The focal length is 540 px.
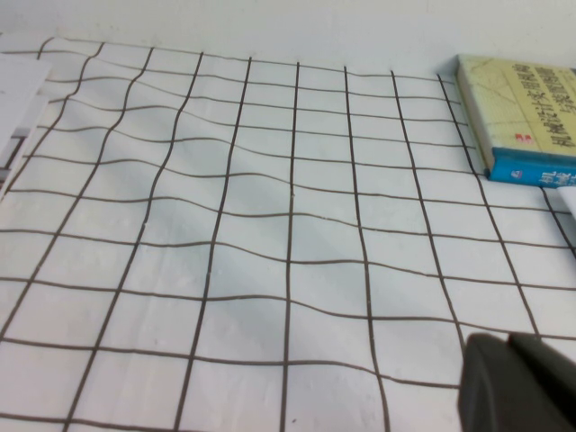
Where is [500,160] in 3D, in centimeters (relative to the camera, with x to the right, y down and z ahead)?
(16.0, -5.0, 40.8)

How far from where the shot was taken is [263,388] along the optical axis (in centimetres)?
26.7

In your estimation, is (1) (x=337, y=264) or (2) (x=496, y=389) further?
(1) (x=337, y=264)

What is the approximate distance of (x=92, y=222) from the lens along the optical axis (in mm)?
342

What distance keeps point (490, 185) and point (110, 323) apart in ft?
0.947

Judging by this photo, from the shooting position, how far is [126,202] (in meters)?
0.359

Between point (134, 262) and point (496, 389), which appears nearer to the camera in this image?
point (496, 389)

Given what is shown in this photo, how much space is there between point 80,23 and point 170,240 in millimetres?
302

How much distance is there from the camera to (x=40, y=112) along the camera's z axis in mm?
430

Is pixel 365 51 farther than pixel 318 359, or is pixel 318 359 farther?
pixel 365 51

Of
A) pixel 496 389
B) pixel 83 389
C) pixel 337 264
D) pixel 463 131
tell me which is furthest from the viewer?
pixel 463 131

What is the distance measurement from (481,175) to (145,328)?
0.917ft

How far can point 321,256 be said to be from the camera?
339mm

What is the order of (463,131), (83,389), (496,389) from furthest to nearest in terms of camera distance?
(463,131) → (83,389) → (496,389)

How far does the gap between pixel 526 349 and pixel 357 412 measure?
171 mm

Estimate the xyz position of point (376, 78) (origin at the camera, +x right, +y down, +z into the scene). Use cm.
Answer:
(8.8, -14.5, 53.1)

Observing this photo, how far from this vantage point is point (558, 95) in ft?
1.603

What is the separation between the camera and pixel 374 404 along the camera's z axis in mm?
267

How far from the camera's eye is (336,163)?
0.419m

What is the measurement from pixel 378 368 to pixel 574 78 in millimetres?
390

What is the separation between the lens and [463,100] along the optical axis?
50.4 cm

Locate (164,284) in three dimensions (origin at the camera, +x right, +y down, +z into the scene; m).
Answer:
(-0.069, 0.032, 0.310)

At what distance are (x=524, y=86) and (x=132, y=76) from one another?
0.350 meters
